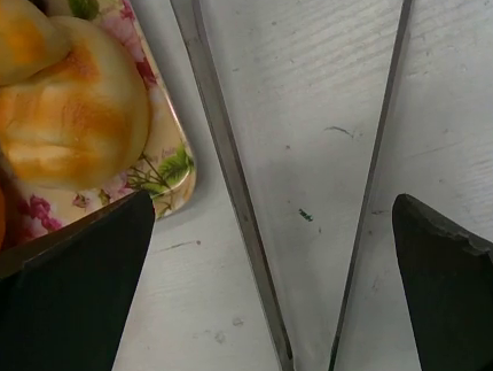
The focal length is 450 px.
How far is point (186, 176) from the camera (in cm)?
23.1
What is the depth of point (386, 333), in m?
0.22
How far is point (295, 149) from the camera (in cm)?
21.8
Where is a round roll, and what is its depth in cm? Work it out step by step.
Pixel: (67, 118)
Edge pixels: (24, 181), (126, 48)
Size in the image = √((126 - 24)² + (181 - 48)²) = 168 px
True size ≈ 7.7 cm
Depth = focal length · true size / size in the image = 450 · 7.7 / 168 = 20.6 cm
